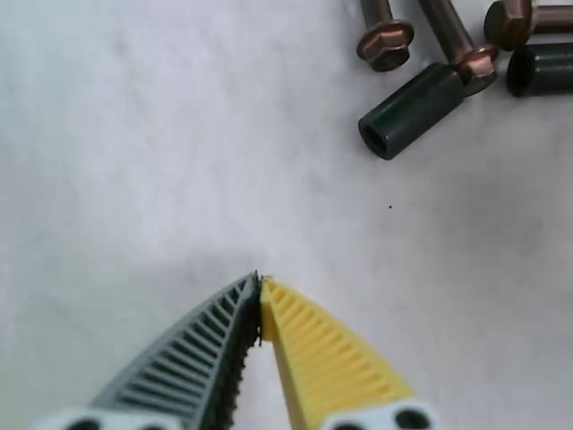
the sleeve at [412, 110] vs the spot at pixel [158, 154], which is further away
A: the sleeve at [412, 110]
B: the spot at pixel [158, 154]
B

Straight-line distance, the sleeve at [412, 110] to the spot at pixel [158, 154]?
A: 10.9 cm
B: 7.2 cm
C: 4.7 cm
A

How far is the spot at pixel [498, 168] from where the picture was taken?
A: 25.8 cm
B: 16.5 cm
B

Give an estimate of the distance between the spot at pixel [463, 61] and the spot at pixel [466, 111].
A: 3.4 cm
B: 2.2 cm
B

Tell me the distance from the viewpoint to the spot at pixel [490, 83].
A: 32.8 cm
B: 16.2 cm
B

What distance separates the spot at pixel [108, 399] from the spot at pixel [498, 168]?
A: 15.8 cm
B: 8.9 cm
A

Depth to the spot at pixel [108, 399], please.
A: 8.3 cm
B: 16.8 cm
A

